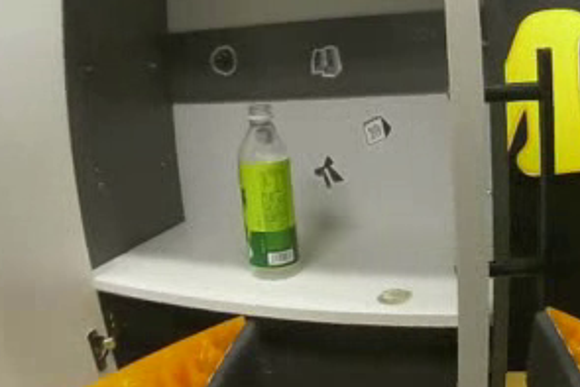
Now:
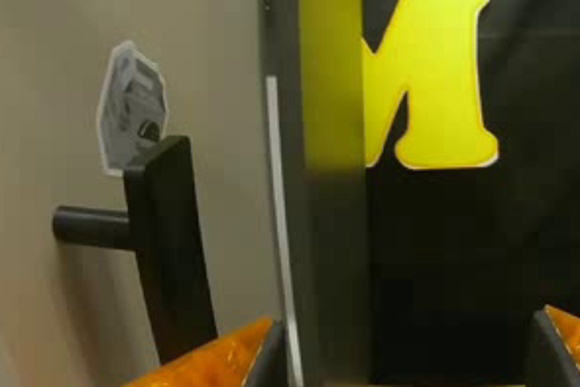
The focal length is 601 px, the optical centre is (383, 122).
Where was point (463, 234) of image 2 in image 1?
[573, 233]
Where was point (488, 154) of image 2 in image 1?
out of view
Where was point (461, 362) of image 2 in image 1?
hidden
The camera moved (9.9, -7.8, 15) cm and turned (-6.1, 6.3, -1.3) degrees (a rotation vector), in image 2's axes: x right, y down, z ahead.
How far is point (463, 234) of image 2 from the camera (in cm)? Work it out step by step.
In image 1: (573, 233)
Lens distortion: too large to triangulate
Depth by eye ≈ 92.6 cm
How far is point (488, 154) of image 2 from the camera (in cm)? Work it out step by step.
In image 1: out of view, so can't triangulate
Depth by eye ≈ 89.2 cm
